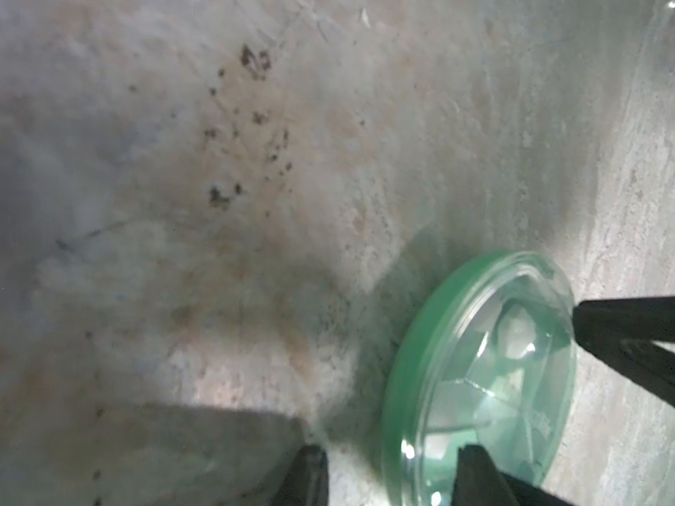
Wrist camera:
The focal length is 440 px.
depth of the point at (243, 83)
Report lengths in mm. 82 mm, roughly.
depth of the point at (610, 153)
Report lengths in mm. 174 mm, roughly.
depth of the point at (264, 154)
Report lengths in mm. 87 mm, roughly.
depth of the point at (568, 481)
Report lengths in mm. 195 mm, roughly.
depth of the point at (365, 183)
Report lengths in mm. 102 mm, roughly.
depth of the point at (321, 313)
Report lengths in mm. 102 mm, roughly.
